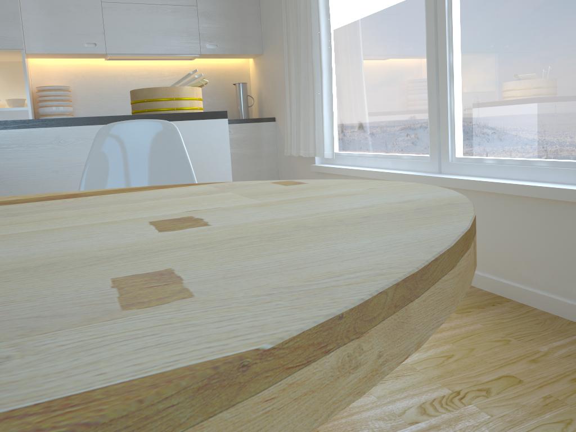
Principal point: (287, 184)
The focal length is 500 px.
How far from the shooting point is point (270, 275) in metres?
0.40

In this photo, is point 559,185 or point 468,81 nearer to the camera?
point 559,185

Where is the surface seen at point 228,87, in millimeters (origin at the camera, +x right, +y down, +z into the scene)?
(-601, -974, 4992)

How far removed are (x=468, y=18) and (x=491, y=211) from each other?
3.17 feet

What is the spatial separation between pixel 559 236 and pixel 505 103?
67cm

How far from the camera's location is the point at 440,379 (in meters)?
1.62

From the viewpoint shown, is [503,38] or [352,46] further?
[352,46]

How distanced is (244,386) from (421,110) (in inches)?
109

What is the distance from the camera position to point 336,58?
367 cm

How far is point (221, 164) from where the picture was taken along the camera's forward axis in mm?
2556

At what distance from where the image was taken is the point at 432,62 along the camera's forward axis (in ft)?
8.85

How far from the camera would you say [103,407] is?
8.6 inches

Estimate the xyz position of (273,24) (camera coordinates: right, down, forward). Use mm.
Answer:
(-133, -1424, 4427)

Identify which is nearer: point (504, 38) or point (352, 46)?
point (504, 38)

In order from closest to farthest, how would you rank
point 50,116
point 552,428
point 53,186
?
point 552,428 < point 53,186 < point 50,116

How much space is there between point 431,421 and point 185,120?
1.71m

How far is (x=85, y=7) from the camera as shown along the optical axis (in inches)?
159

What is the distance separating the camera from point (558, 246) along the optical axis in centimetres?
205

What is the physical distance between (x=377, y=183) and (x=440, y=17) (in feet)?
6.46

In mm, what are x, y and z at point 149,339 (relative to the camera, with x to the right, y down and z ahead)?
(-80, 90, 288)

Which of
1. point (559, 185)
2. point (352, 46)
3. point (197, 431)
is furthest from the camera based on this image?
point (352, 46)

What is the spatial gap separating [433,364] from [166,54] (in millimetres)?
3542

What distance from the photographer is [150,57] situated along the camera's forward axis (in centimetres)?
441
